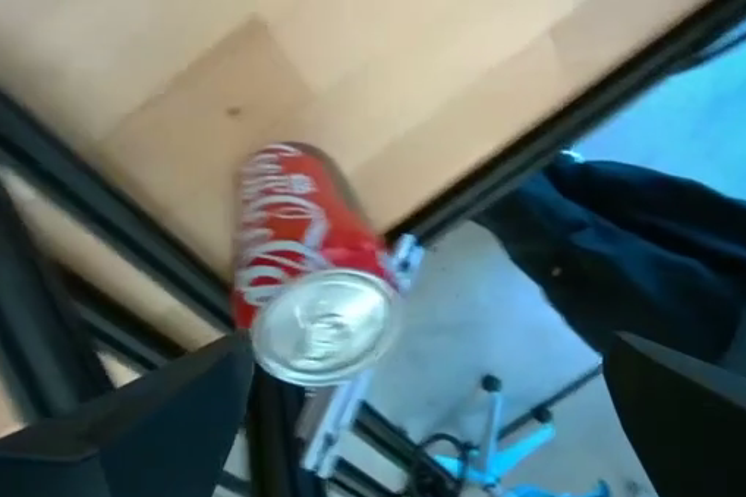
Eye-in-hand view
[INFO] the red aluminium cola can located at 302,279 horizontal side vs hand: left
